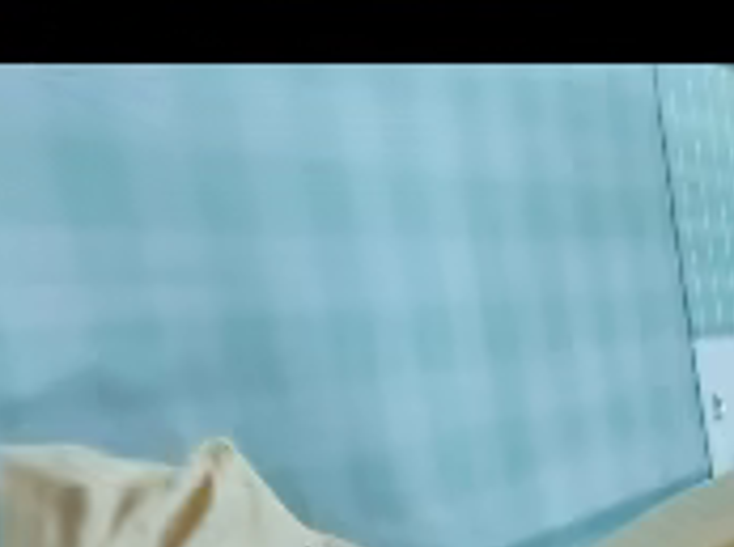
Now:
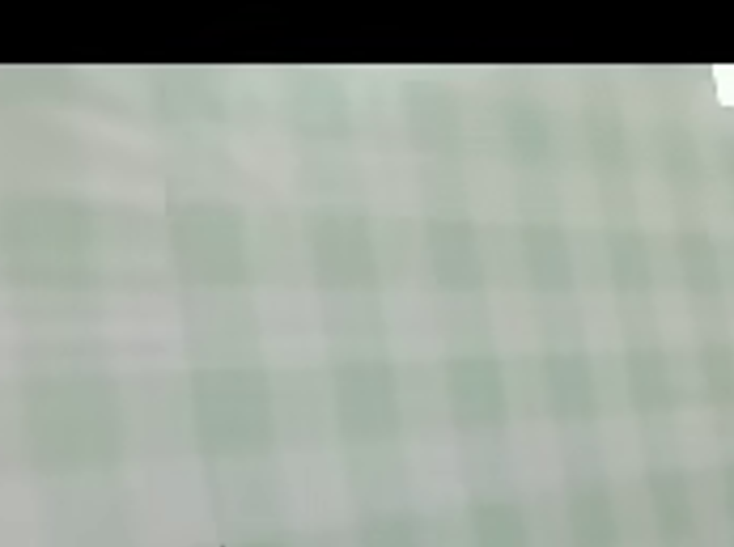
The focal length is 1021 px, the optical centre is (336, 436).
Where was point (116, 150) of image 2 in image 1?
out of view
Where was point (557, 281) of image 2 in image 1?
[349, 239]
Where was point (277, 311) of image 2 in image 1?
[35, 267]
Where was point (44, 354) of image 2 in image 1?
out of view
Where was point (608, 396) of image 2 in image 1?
[398, 361]
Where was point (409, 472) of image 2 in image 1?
[186, 448]
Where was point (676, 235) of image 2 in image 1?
[469, 193]
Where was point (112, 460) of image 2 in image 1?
out of view
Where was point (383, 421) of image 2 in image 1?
[158, 393]
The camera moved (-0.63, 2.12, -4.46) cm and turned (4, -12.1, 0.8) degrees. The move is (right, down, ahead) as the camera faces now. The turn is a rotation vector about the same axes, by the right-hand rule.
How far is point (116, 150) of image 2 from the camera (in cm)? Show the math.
In image 1: out of view, so can't triangulate
Depth by eye ≈ 45.3 cm
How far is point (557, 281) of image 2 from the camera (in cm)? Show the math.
In image 1: (349, 239)
Lens distortion: small
Without the rotation = (349, 239) rotated by (-4, 12.1, -0.8) degrees = (565, 307)
Shift in y = 307 − 281 = 26 px
Pixels from centre = 307 − 436 = -129 px
Depth = (focal length × move down − pixels from centre × move ahead) / shift = (1021 × 2.12 − (-129) × (-4.46)) / 26 = (2164.52 − 575.34) / 26 = 1589.18 / 26 = 61.1 cm
